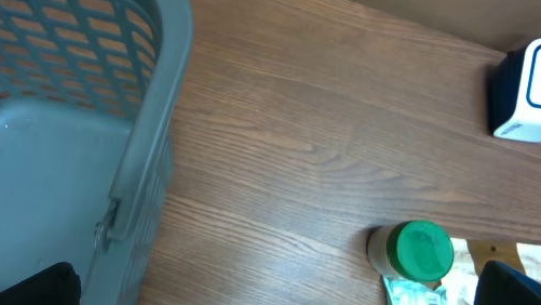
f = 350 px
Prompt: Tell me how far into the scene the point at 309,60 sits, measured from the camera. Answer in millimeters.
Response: Approximately 524 millimeters.

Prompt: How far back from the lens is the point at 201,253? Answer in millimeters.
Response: Approximately 429 millimeters.

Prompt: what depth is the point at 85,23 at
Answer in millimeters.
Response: Approximately 261 millimeters.

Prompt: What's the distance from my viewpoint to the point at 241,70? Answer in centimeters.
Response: Approximately 50.6 centimeters.

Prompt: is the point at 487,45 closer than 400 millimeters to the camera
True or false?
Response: False.

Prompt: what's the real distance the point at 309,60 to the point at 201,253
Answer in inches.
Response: Approximately 12.3 inches.

